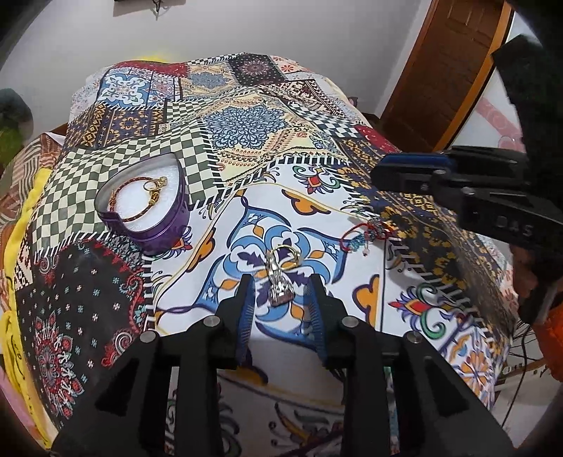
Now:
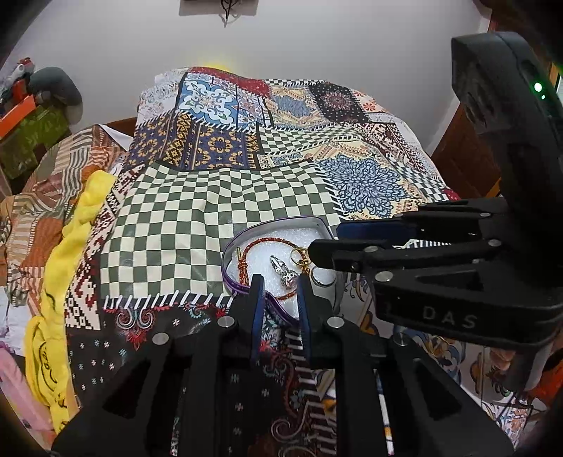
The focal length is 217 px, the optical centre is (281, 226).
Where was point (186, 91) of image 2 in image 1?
[105, 85]
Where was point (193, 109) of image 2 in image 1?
[109, 99]
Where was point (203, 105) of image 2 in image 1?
[118, 94]
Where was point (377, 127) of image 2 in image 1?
[294, 84]
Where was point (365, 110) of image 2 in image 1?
[282, 72]
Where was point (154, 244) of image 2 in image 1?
[63, 203]
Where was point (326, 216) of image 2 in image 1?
[196, 156]
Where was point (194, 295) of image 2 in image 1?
[83, 233]
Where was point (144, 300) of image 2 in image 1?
[56, 247]
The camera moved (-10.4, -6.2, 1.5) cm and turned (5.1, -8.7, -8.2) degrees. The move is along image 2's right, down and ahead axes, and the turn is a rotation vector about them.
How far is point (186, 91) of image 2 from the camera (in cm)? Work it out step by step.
In image 1: (105, 85)
Lens distortion: too large to triangulate
Depth by eye ~ 33.3 cm
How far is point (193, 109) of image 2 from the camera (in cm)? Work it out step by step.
In image 1: (109, 99)
Lens distortion: too large to triangulate
Depth by eye ~ 32.6 cm
